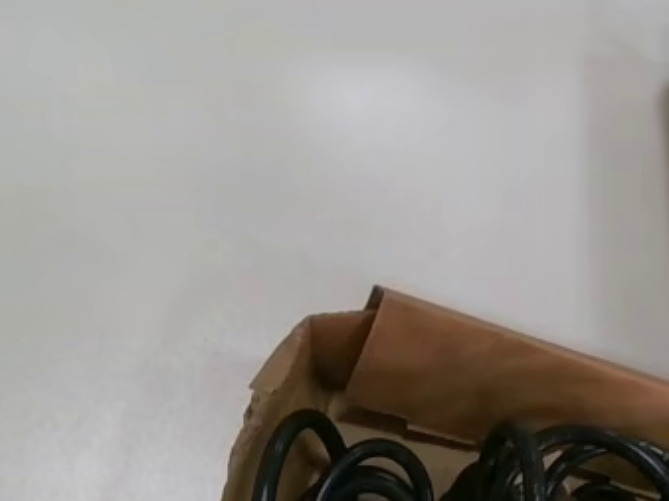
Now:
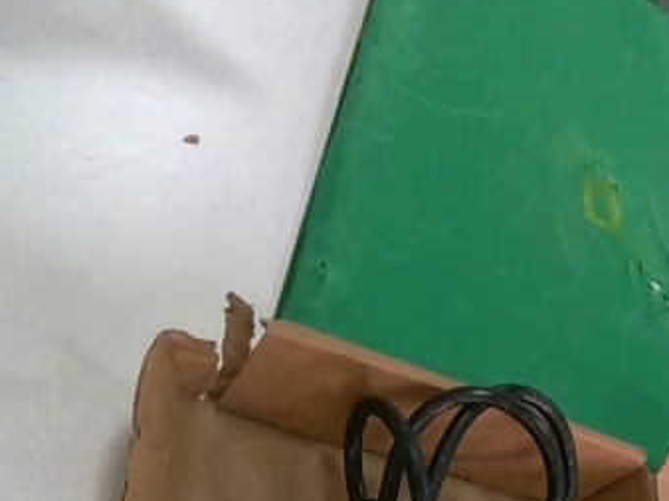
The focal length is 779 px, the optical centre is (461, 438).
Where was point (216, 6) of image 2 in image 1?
out of view
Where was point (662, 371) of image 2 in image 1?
out of view
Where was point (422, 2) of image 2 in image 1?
out of view
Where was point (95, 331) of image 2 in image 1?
[629, 32]
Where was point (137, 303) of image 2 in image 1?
[645, 15]
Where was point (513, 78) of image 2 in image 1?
out of view
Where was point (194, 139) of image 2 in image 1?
out of view
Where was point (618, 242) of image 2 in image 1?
out of view
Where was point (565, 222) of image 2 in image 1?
out of view
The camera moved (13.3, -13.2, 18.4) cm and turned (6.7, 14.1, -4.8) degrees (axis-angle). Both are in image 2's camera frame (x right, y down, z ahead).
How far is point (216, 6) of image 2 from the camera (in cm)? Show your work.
Match in image 1: out of view, so can't triangulate
Depth ≈ 38.6 cm
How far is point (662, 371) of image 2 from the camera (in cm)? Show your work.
Match in image 1: out of view, so can't triangulate
Depth ≈ 45.9 cm
